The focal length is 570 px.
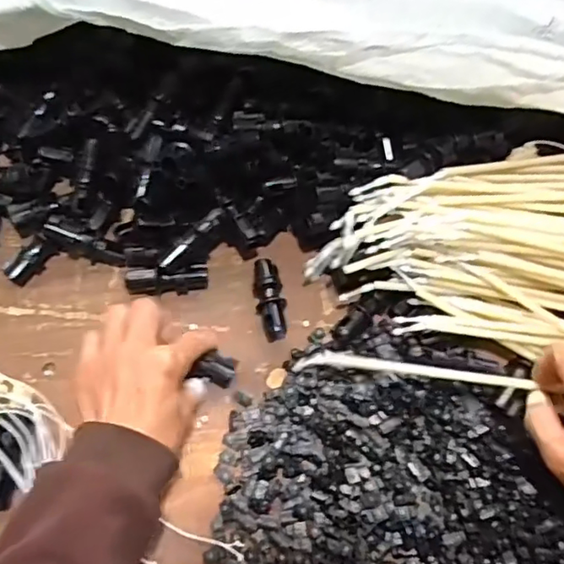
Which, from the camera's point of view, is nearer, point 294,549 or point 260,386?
point 294,549

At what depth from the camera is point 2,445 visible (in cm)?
39.1

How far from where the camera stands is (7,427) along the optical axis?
0.398 metres

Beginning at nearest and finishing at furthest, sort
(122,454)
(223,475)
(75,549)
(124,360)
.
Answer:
(75,549) < (122,454) < (124,360) < (223,475)

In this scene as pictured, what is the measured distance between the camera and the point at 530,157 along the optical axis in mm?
483

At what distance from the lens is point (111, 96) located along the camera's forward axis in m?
0.502

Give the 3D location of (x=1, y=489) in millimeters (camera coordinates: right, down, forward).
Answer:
(-191, 141, 389)

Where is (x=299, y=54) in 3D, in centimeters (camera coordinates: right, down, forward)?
(1.2, -16.2, 40.6)

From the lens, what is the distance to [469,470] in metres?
0.402

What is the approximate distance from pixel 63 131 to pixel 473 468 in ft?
1.411

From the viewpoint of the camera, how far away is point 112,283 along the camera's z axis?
1.576ft

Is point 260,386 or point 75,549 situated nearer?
point 75,549

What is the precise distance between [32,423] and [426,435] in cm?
28.4

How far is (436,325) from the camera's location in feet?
1.421

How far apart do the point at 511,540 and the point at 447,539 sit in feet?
0.132

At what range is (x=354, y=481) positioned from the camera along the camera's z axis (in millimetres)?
400

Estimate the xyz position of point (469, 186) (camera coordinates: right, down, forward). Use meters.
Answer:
(0.145, -0.074, 0.442)

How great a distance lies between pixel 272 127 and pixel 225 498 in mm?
280

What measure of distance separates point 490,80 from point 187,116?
25.1cm

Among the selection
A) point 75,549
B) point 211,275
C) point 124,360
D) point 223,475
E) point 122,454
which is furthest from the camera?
point 211,275

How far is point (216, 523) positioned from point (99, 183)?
0.288m

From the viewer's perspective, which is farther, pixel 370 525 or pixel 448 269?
pixel 448 269

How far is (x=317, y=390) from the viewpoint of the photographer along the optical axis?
0.432 metres
